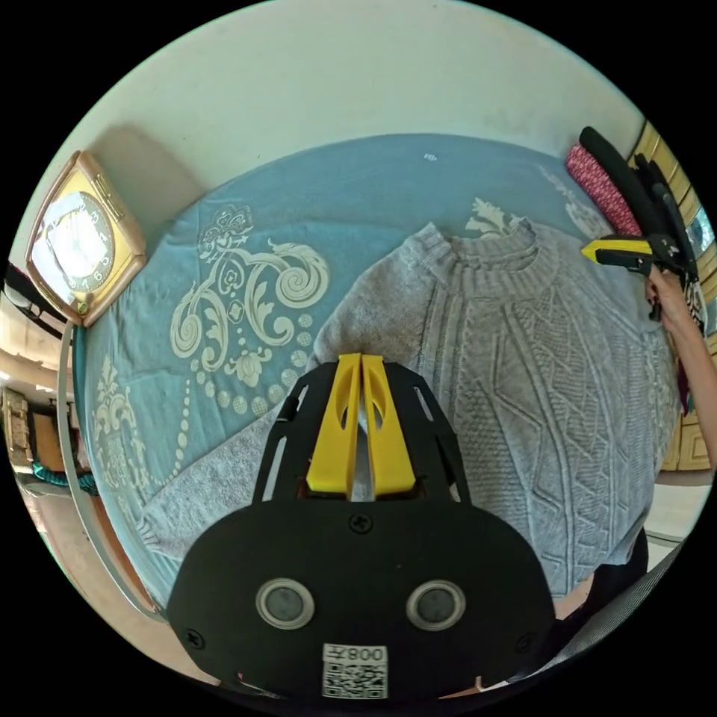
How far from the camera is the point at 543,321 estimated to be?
210 mm

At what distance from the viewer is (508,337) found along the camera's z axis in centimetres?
21.1

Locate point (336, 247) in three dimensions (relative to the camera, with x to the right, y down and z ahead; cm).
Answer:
(-3.3, -16.1, 25.9)

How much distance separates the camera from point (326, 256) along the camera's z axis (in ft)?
0.847

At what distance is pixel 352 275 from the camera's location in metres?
0.250

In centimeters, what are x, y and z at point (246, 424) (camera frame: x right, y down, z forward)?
(-13.9, 7.2, 22.8)

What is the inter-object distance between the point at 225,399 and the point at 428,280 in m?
0.288

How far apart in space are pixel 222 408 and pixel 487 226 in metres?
0.466

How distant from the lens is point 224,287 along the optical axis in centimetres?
26.3

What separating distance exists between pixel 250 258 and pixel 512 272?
378mm

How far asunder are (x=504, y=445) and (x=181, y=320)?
0.484m

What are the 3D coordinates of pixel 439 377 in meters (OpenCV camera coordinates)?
(0.081, 0.012, 0.206)

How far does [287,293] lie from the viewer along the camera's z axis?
0.253m

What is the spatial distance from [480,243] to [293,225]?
281mm

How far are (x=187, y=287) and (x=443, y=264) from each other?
396 mm

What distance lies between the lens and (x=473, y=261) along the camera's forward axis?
0.232m

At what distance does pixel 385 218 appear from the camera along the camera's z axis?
263mm

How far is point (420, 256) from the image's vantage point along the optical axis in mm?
222

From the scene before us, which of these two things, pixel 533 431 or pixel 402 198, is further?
pixel 402 198
